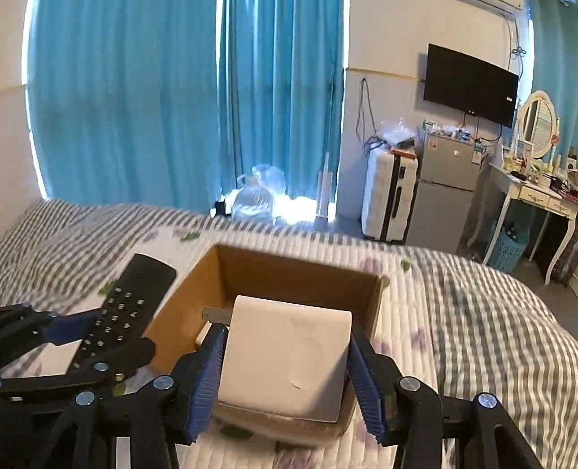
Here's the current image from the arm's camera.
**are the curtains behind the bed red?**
no, they're blue

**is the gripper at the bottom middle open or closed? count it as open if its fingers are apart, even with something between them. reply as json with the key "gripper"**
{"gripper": "open"}

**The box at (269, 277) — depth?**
0.362 m

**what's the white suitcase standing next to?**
it's standing next to the small grey fridge.

